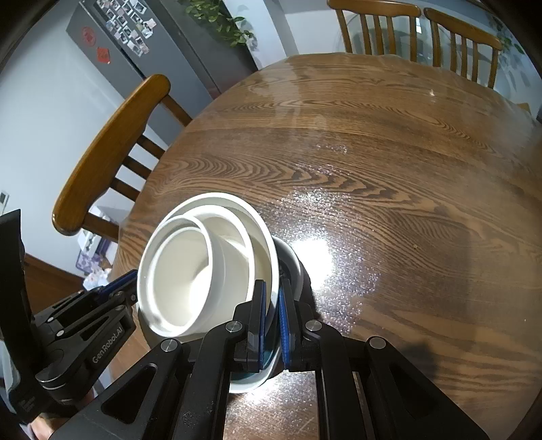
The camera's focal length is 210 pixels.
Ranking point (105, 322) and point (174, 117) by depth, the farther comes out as point (174, 117).
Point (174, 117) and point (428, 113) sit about 54cm from each other.
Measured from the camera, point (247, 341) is 7cm away.
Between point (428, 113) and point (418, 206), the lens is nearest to point (418, 206).
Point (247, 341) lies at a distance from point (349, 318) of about 11cm.
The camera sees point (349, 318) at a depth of 15cm.
